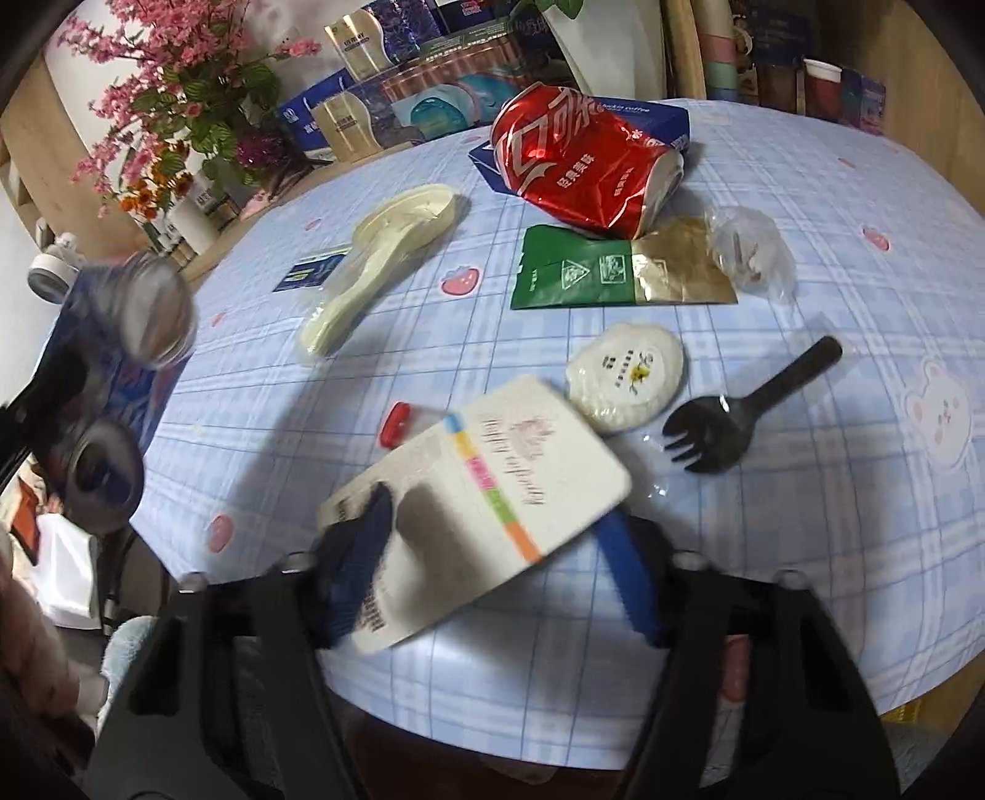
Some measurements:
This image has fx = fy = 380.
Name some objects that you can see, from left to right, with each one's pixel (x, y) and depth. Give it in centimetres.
- small blue packet: [312, 271], 24.4 cm
- small red cap: [392, 434], 16.3 cm
- white rectangular card: [491, 489], 11.5 cm
- red crushed soda can: [567, 155], 18.0 cm
- white round packet: [629, 373], 13.3 cm
- blue coffee box: [669, 124], 20.7 cm
- green and gold sachet: [674, 263], 15.6 cm
- crumpled clear plastic wrapper: [748, 247], 14.5 cm

